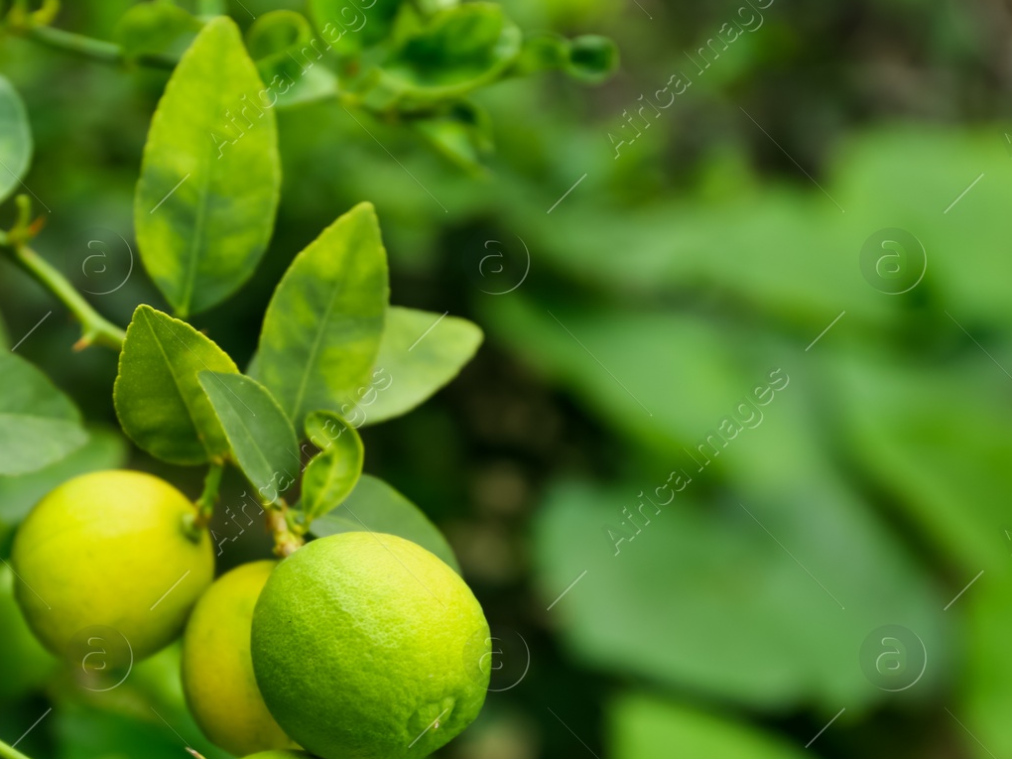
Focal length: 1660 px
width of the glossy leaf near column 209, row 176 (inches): 1
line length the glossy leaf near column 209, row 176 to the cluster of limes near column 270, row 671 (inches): 4
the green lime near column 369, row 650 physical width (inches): 2
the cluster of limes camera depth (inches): 12
